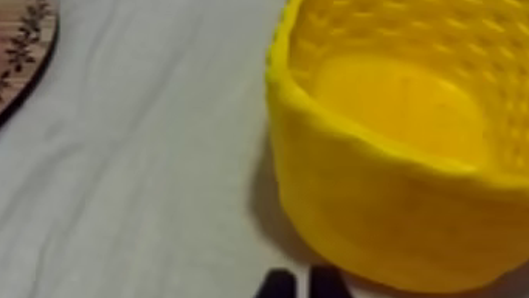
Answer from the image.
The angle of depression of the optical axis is 46°.
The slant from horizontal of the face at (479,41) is 77°.
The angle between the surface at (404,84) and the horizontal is 3°.
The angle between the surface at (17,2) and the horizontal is 6°.
